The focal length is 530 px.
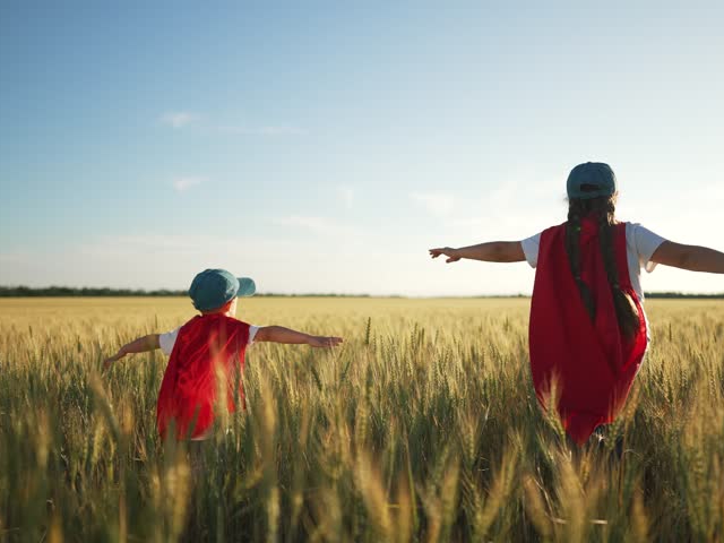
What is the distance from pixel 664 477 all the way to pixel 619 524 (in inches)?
30.6

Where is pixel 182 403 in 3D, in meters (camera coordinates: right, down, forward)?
(-0.69, 0.51, 2.05)

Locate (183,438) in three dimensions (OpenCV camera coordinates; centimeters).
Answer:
(-59, 56, 178)

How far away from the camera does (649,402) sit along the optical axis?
220 cm

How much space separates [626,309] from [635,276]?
8.3 inches

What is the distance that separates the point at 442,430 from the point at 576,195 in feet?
3.72

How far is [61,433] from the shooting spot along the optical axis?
85.6 inches

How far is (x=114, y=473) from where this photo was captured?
1.75 metres

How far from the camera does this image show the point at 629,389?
6.84ft

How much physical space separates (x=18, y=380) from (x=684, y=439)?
3.21 meters

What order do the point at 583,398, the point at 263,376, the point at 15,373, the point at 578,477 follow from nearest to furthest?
the point at 578,477, the point at 583,398, the point at 263,376, the point at 15,373

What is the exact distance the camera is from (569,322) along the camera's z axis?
2.16m

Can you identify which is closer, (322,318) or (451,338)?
(451,338)

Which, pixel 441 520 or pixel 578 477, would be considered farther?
pixel 578 477

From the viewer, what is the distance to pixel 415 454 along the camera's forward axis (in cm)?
178

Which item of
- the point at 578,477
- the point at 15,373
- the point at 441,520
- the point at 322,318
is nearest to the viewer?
the point at 441,520

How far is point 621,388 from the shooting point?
6.65ft

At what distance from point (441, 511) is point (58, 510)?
1029 mm

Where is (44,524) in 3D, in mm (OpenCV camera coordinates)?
(-850, 680, 1453)

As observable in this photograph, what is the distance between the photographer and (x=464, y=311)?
14.1 m

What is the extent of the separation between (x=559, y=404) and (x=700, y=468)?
107cm

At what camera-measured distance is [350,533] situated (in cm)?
123

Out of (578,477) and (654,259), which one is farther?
(654,259)
